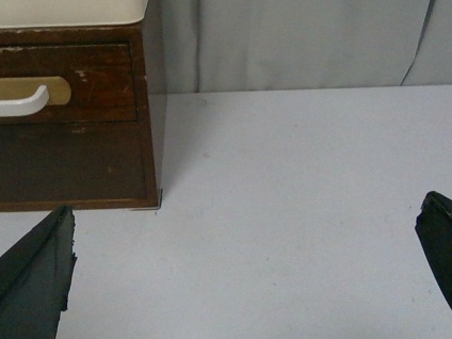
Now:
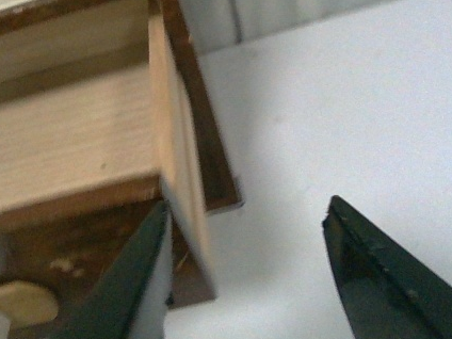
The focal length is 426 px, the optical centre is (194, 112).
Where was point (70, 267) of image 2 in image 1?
moved
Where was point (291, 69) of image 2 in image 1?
[231, 123]
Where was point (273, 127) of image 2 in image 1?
[202, 161]
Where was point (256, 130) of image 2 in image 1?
[188, 161]
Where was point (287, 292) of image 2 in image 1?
[171, 274]
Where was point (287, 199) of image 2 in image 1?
[193, 214]
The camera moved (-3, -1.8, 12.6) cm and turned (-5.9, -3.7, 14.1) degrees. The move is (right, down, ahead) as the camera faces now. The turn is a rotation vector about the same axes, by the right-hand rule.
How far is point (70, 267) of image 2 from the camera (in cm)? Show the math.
In image 1: it moved, so can't triangulate
Depth: about 15.2 cm
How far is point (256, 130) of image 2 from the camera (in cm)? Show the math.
In image 1: (188, 161)
Lens distortion: small
With the camera's turn undone = (188, 161) rotated by (5.9, 3.7, -14.1) degrees = (222, 114)
Shift in x = 222 - 256 = -34 px
Pixels from centre = 222 - 194 = 28 px
Depth = (focal length * move right - pixels from centre * move ahead) / shift = (426 * (-3) - 28 * 12.6) / (-34) = (-1278 - 352.8) / (-34) = -1630.8 / (-34) = 48.0 cm
